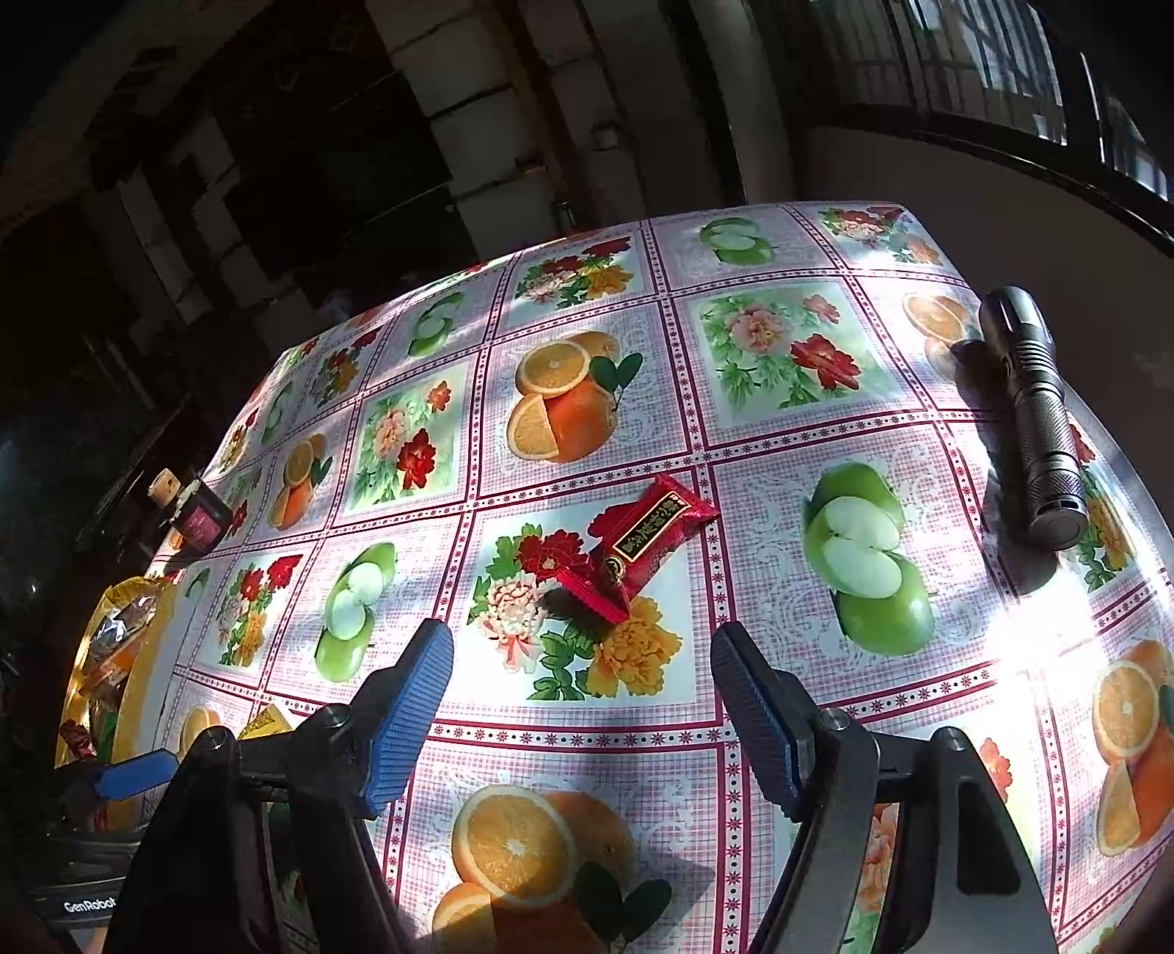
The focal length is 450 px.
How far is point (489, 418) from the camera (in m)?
0.26
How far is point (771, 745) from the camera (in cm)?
7.1
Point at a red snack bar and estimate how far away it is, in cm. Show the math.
Position in the image: (642, 531)
Edge pixels: (581, 602), (682, 486)
Size in the image = √((682 − 581)² + (602 − 486)²) = 154 px
Physical size ≈ 6.4 cm
Depth = focal length × physical size ÷ size in the image = 450 × 6.4 ÷ 154 = 18.7 cm
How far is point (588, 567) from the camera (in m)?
0.18
